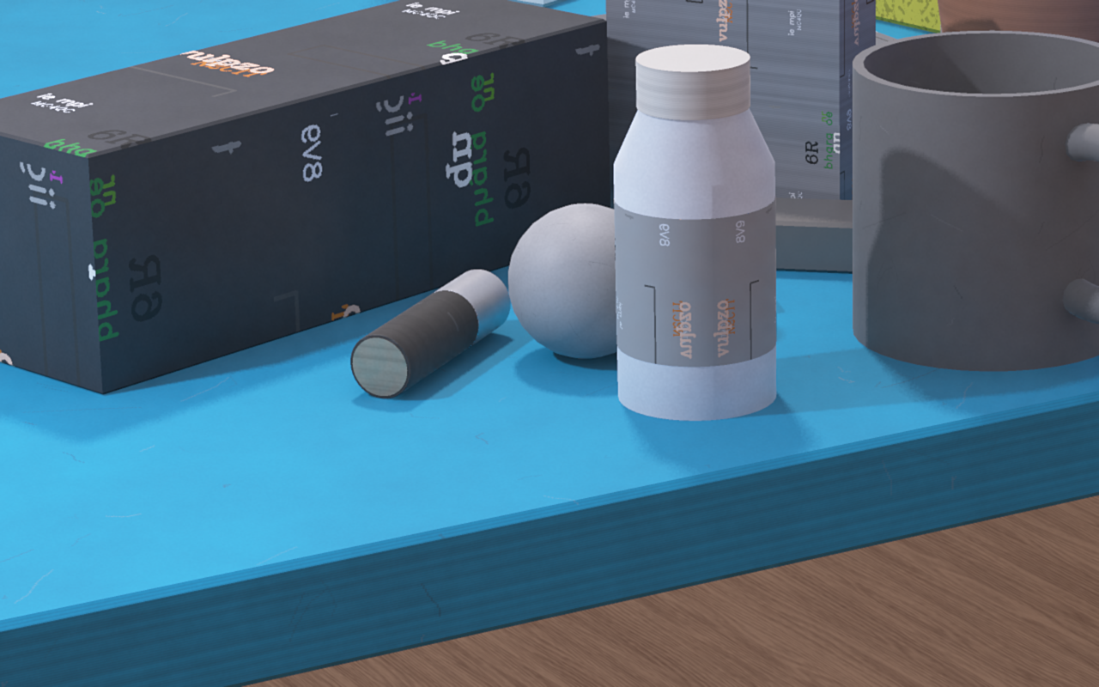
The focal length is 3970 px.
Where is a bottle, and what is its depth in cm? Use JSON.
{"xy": [695, 241], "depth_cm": 103.7}
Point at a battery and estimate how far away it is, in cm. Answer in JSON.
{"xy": [429, 334], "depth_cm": 108.2}
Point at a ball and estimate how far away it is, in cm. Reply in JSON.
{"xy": [567, 281], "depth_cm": 108.1}
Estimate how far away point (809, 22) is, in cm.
118.7
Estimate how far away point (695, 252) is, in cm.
103.8
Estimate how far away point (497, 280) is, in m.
1.12
